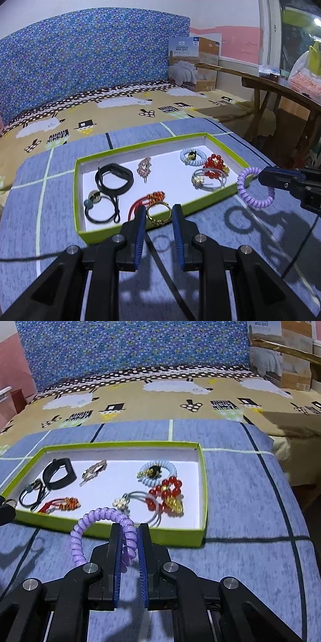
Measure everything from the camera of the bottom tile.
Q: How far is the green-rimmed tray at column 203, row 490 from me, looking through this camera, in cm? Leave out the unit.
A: 21.3
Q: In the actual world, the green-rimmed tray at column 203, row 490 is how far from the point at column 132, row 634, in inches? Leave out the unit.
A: 6.4
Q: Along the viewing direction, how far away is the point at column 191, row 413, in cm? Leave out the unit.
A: 60.4
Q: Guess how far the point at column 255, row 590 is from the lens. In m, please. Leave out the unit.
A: 0.147
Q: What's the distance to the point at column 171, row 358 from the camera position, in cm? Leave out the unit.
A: 116.7
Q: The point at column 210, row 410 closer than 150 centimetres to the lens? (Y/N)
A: Y
